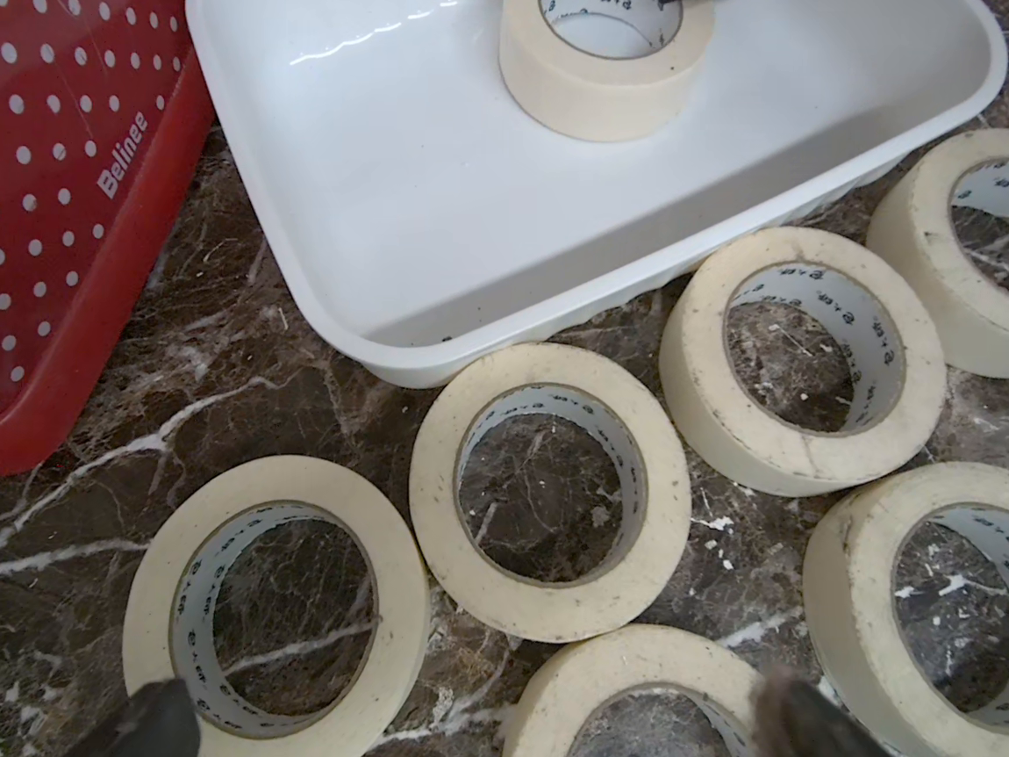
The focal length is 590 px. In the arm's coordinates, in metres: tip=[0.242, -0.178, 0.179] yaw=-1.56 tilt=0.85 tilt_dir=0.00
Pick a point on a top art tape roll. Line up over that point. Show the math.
Top art tape roll: pixel (583, 88)
Spot straight below the gripper: (470, 658)
Gap right in the image ≈ 0.059 m
Gap up in the image ≈ 0.257 m
Image right, in the arm's axes = (cos(yaw), sin(yaw)) = (cos(-1.56), sin(-1.56)) = (0.011, -1.000)
Image up, in the arm's axes = (-sin(yaw), cos(yaw)) = (1.000, 0.011)
Move = gap right × image right + gap up × image up = 0.059 × (0.011, -1.000) + 0.257 × (1.000, 0.011) = (0.258, -0.056) m
Target = tip + move = (0.242, -0.178) + (0.258, -0.056) = (0.500, -0.234) m
Length of the move = √(0.258² + (-0.056)²) = 0.264 m
Lined up already (within 0.02 m)? 0.264 ≥ 0.02, so no
